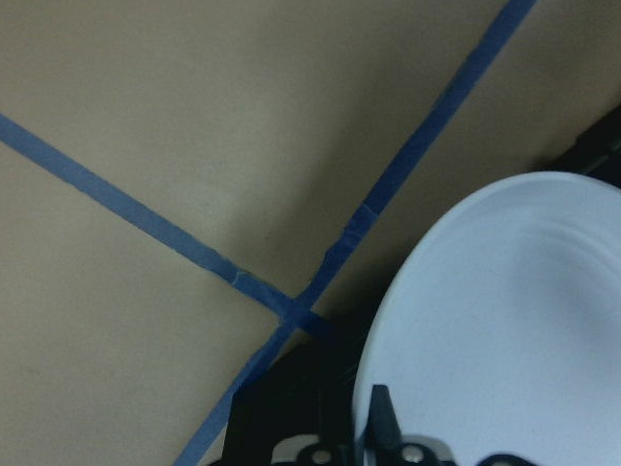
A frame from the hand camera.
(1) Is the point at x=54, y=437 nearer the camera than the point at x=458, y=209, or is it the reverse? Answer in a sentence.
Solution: Out of the point at x=54, y=437 and the point at x=458, y=209, closest to the camera is the point at x=458, y=209.
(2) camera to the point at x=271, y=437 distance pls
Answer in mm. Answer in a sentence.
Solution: In this image, the depth of the point at x=271, y=437 is roughly 219 millimeters.
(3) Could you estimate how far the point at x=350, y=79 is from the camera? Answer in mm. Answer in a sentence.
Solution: The point at x=350, y=79 has a depth from the camera of 195 millimeters.
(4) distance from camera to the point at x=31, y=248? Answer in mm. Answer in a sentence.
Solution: From the look of it, the point at x=31, y=248 is 201 millimeters from the camera.
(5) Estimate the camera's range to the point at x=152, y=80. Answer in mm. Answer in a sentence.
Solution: Relative to the camera, the point at x=152, y=80 sits at a depth of 191 millimeters.
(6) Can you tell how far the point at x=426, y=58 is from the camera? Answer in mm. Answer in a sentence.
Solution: The point at x=426, y=58 appears at a camera distance of 195 millimeters.
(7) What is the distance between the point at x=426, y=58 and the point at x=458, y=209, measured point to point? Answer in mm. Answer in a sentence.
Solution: The distance of the point at x=426, y=58 from the point at x=458, y=209 is about 67 millimeters.
